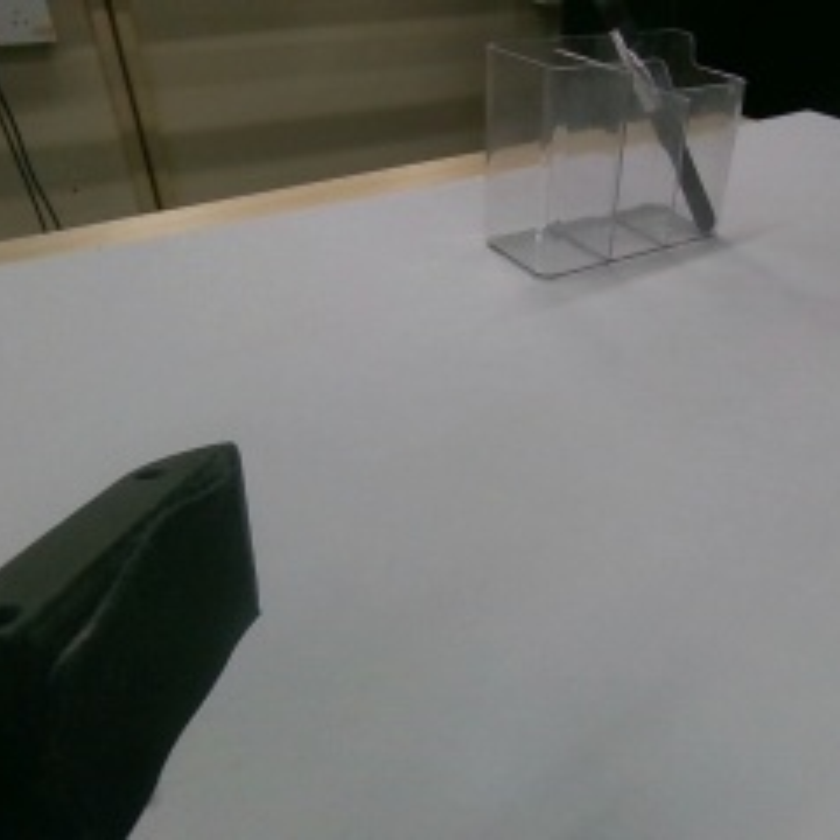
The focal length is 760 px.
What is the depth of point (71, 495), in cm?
24.1
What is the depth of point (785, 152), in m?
0.582
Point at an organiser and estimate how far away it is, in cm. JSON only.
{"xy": [610, 113], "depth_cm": 34.9}
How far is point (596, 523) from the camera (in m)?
0.242
